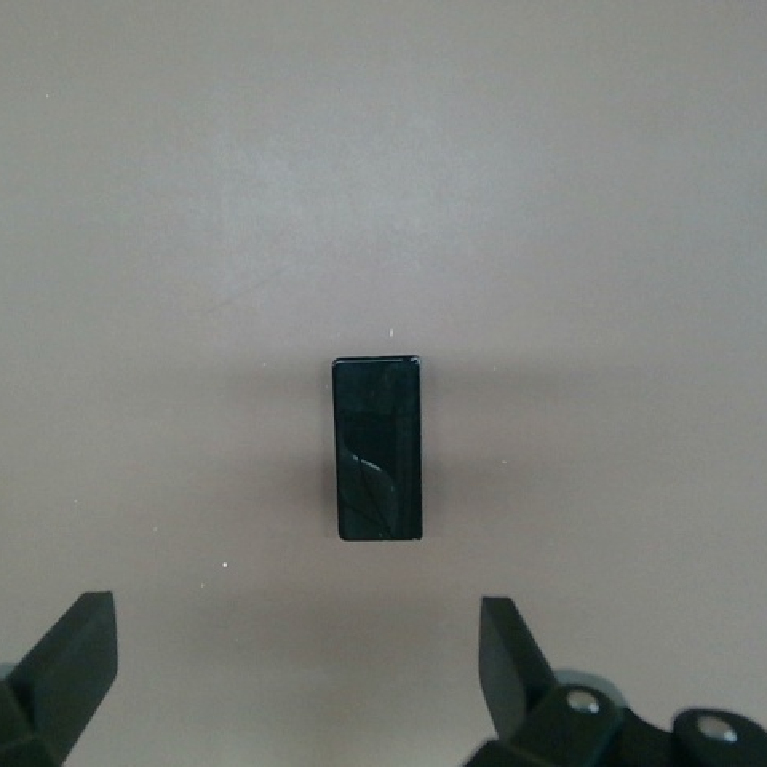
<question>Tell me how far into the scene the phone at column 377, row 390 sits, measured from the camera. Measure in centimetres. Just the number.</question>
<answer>50.6</answer>
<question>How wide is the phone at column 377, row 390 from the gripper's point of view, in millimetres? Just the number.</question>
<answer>70</answer>
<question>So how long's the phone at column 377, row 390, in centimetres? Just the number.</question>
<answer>15.4</answer>
